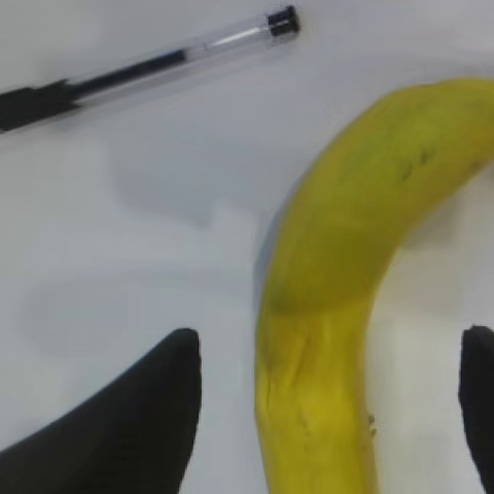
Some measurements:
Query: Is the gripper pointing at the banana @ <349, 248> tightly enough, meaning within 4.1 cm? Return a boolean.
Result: True
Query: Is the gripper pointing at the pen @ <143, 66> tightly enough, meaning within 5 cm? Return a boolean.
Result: False
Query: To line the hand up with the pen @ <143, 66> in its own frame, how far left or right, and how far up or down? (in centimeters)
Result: 6.3 to the left, 6.3 up
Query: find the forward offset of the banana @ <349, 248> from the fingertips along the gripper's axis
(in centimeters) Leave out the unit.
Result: 2.5
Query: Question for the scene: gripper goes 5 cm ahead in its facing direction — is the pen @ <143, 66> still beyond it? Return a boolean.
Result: True
